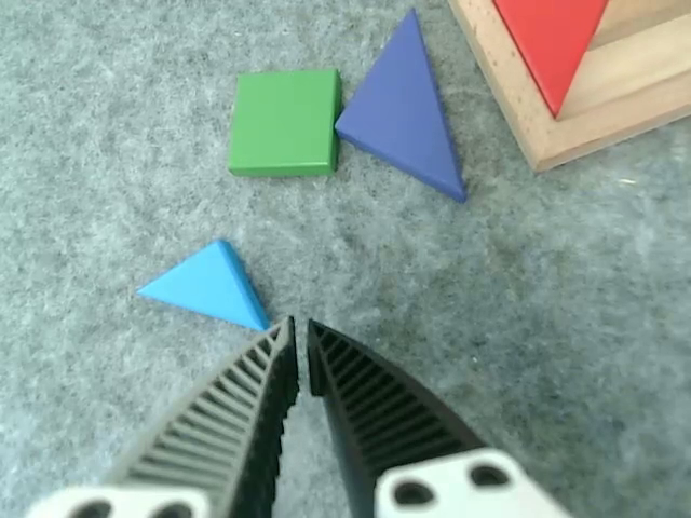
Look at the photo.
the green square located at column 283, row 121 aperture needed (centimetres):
4
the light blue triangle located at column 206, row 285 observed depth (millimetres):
150
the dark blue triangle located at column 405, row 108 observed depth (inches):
6
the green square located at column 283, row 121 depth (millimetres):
161
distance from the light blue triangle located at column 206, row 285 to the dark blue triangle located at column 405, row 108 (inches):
3
